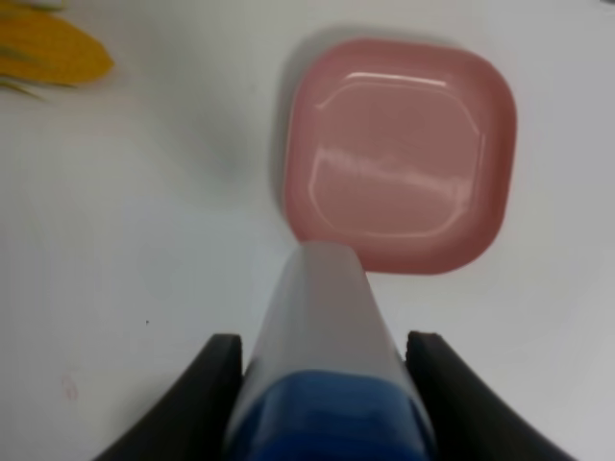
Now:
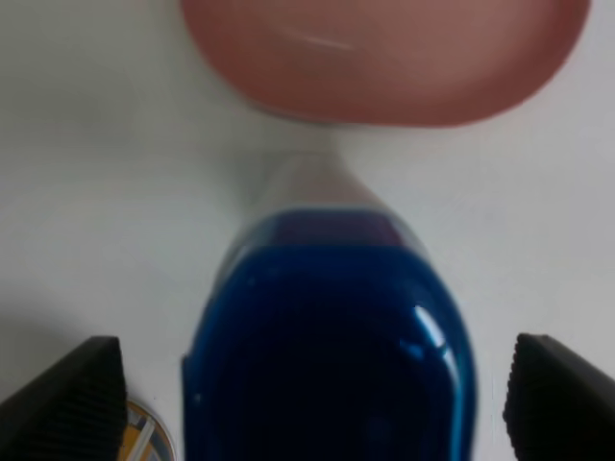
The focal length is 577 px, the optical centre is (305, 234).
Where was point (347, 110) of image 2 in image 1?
[373, 263]
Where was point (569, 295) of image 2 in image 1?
[507, 369]
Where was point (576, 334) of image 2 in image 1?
[513, 393]
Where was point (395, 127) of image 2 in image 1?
[400, 270]
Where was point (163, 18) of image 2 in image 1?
[265, 212]
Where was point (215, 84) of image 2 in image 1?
[294, 248]
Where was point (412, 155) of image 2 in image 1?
[410, 286]
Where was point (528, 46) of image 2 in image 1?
[474, 227]
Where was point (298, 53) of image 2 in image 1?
[344, 231]
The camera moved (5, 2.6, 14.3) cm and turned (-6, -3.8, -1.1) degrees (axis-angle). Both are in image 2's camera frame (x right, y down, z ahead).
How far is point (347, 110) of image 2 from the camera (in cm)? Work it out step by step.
In image 1: (373, 263)
Lens distortion: small
Without the rotation = (373, 263) rotated by (6, 3.8, 1.1) degrees = (412, 204)
Parallax in y = 204 - 110 = 94 px
Pixels from centre = 204 - 234 = -30 px
Depth = (focal length * move down - pixels from centre * move ahead) / parallax = (577 * 2.6 - (-30) * 14.3) / 94 = (1500.2 - (-429)) / 94 = 1929.2 / 94 = 20.5 cm
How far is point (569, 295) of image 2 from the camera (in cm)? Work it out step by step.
In image 1: (507, 369)
Lens distortion: small
Without the rotation = (507, 369) rotated by (6, 3.8, 1.1) degrees = (545, 313)
Parallax in x = 545 - 569 = -24 px
Pixels from centre = 545 - 305 = 240 px
Depth = (focal length * move right - pixels from centre * move ahead) / parallax = (577 * 5 - 240 * 14.3) / (-24) = (2885 - 3432) / (-24) = -547 / (-24) = 22.8 cm
